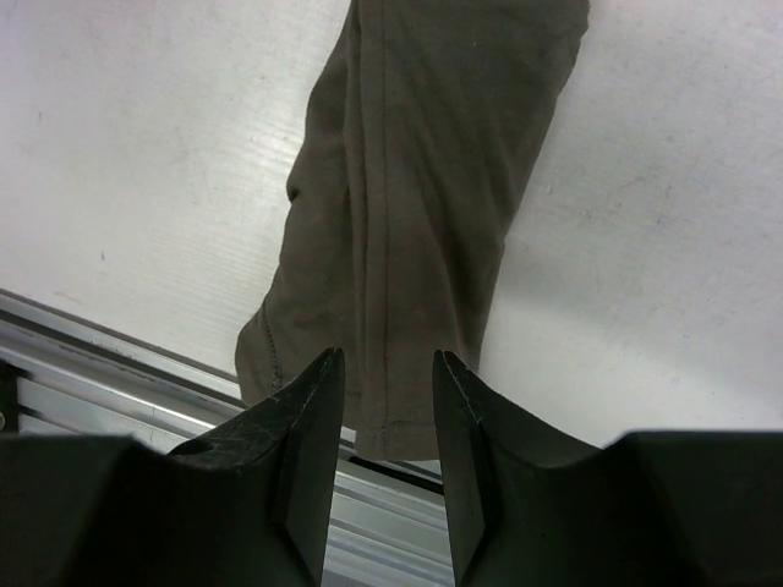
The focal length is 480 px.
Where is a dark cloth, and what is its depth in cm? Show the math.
Location: (431, 109)
Opposite edges: (292, 169), (503, 237)
Apparent size = sqrt((503 - 292)^2 + (237 - 169)^2) = 222 px
True size: about 8.2 cm
Distance = focal length * true size / apparent size = 480 * 8.2 / 222 = 17.7 cm
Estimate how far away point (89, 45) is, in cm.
19.3
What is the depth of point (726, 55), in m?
0.166
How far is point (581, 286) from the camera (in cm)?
20.9
